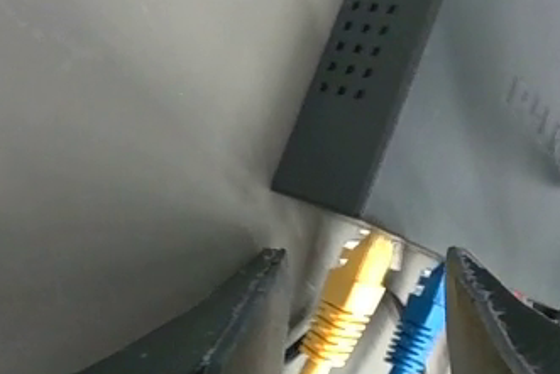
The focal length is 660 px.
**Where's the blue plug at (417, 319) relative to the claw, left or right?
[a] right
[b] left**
a

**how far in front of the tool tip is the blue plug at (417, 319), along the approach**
1.3 centimetres

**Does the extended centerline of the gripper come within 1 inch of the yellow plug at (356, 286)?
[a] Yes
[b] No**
a

